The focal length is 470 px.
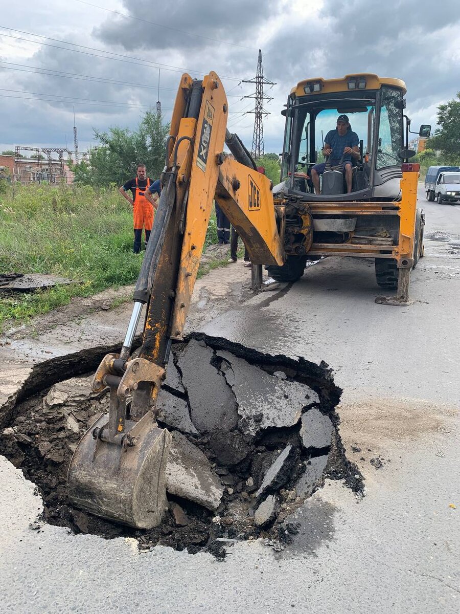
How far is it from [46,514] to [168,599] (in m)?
0.93

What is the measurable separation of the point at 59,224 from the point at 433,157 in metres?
54.0

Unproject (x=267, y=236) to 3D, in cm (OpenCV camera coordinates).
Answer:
(46, -87, 573)

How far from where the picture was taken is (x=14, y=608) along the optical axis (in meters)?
2.04

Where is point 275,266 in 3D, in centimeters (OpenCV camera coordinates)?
(76, -68, 779)

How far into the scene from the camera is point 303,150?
24.9 feet

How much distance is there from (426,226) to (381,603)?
16.1 meters

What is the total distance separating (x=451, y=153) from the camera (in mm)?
47531

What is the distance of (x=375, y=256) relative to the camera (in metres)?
6.77

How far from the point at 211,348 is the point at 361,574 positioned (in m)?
2.93

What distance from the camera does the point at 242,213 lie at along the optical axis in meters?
4.73

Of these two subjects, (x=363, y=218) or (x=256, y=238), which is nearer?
(x=256, y=238)

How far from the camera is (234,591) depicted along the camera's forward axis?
83.4 inches

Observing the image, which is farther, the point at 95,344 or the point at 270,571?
the point at 95,344

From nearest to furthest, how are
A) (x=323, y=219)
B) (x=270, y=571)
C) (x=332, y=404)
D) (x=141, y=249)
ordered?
(x=270, y=571), (x=332, y=404), (x=323, y=219), (x=141, y=249)

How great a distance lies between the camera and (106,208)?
1328 centimetres

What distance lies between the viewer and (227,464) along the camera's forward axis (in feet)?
11.6

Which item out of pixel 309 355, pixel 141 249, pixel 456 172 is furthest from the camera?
pixel 456 172

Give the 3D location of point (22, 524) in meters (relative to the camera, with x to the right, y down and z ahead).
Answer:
(-1.12, 1.17, 2.52)

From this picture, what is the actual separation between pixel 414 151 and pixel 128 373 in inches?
238

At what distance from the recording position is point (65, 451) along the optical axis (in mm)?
3209

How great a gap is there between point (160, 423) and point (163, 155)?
57.0ft

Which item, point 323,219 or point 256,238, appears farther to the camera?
point 323,219
